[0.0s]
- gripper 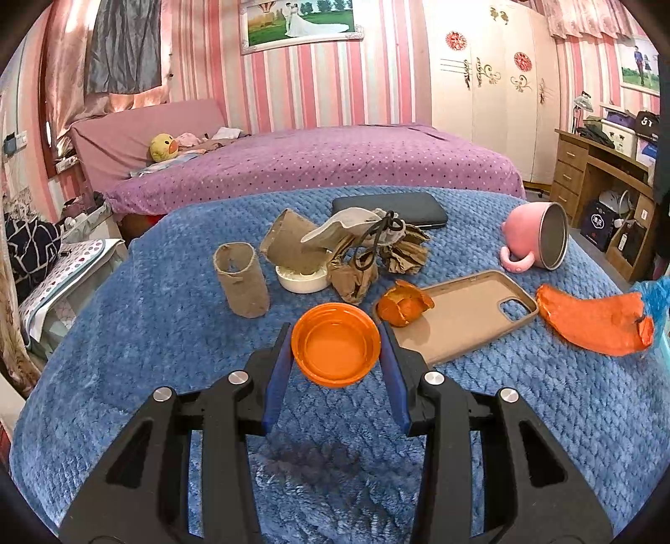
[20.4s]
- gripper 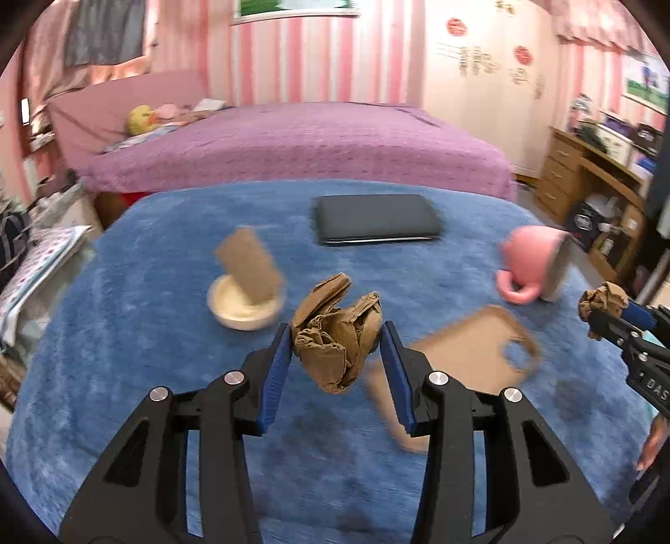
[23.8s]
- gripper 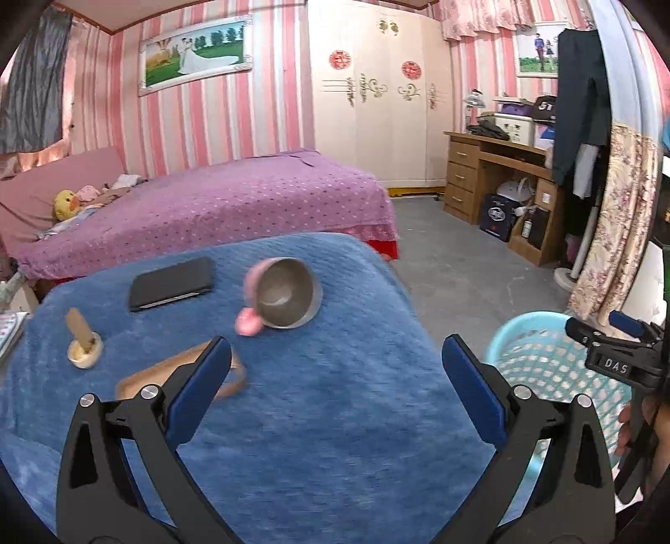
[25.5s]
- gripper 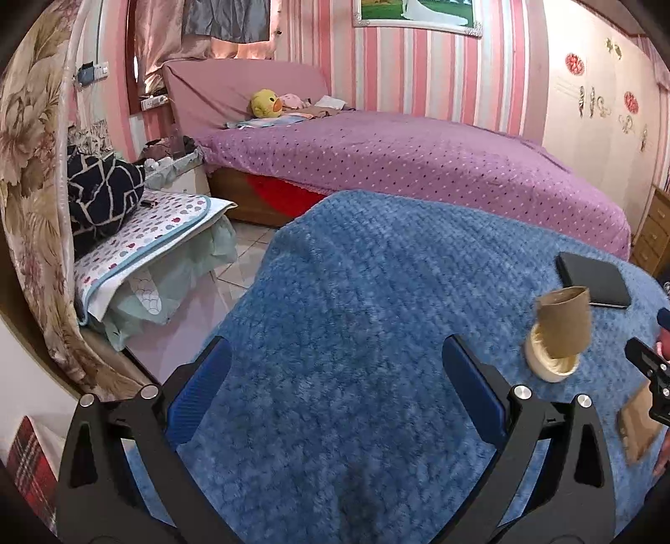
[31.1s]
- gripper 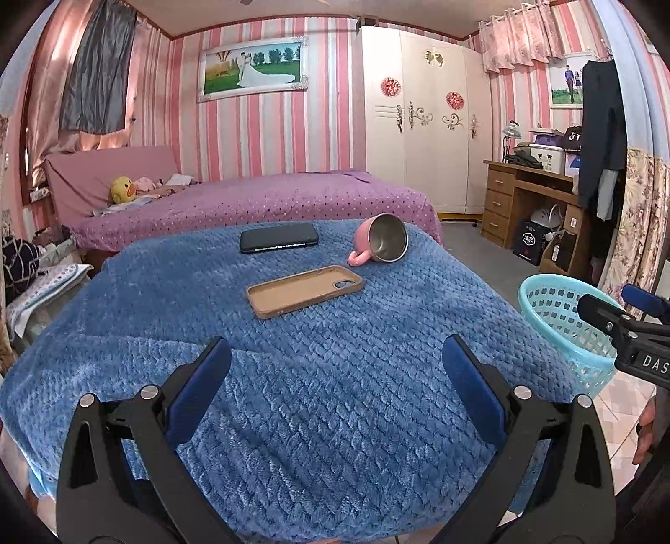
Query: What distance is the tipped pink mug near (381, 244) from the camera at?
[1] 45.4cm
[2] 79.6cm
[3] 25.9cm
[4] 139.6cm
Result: [1] 45.4cm
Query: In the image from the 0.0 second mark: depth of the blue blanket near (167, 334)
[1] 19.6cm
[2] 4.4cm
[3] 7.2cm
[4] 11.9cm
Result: [1] 19.6cm
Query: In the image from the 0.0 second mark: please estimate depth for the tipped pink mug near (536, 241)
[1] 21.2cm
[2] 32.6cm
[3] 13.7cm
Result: [1] 21.2cm
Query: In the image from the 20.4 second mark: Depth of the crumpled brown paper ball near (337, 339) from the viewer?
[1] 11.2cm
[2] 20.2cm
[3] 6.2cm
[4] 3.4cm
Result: [1] 11.2cm
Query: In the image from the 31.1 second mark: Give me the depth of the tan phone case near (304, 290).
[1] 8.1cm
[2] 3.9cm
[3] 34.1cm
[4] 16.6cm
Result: [3] 34.1cm
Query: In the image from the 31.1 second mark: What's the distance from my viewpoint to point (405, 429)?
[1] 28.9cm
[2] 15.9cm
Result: [2] 15.9cm
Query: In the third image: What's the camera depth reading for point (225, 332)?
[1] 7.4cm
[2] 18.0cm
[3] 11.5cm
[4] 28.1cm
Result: [4] 28.1cm
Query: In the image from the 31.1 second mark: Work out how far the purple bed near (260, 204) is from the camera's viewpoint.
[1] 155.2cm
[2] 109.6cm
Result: [2] 109.6cm
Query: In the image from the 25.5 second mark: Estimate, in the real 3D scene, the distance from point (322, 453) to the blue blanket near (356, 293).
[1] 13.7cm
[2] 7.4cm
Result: [1] 13.7cm
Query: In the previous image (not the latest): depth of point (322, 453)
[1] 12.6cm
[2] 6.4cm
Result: [1] 12.6cm
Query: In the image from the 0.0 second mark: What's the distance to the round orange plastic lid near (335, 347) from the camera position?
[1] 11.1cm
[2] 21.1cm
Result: [1] 11.1cm
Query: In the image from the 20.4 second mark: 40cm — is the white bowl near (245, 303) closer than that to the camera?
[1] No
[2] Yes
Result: [2] Yes
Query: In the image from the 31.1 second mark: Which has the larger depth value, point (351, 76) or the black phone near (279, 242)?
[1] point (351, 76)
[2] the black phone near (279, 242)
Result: [1] point (351, 76)
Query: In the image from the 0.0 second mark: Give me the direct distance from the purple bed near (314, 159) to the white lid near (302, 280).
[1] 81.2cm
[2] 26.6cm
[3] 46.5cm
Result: [1] 81.2cm
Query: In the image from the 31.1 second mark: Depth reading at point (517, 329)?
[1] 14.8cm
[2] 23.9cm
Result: [2] 23.9cm
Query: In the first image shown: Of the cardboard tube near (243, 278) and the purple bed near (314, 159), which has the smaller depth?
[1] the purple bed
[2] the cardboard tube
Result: [2] the cardboard tube
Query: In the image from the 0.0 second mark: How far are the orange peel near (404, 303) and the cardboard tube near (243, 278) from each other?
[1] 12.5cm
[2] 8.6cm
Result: [1] 12.5cm
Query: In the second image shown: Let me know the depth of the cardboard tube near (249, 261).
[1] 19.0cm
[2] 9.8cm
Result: [1] 19.0cm
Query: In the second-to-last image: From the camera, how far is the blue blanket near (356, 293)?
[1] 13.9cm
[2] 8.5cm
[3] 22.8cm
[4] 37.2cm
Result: [3] 22.8cm
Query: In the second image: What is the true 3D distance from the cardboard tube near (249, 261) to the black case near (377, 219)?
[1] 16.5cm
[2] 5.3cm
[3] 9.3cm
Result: [1] 16.5cm
